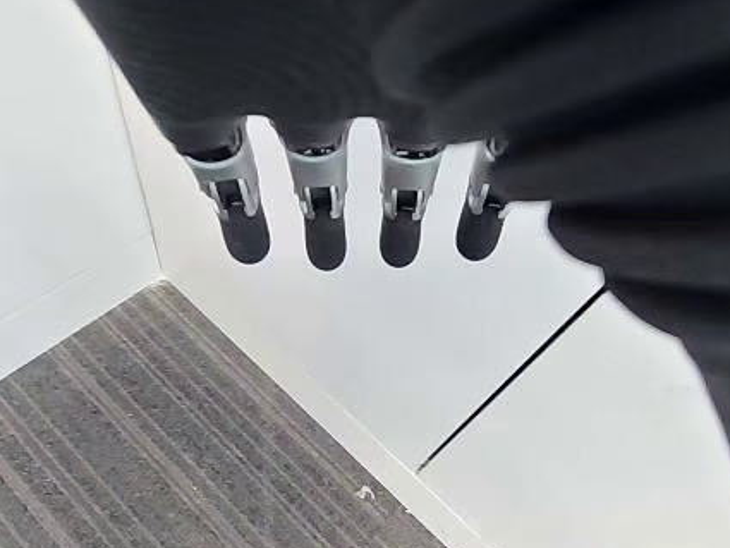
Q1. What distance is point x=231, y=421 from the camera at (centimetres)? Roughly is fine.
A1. Looks like 63 cm.

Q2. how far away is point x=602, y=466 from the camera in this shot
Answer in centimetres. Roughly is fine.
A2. 34 cm, roughly.

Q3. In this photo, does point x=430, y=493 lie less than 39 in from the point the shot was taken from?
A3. Yes.

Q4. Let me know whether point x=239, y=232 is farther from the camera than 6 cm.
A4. Yes.

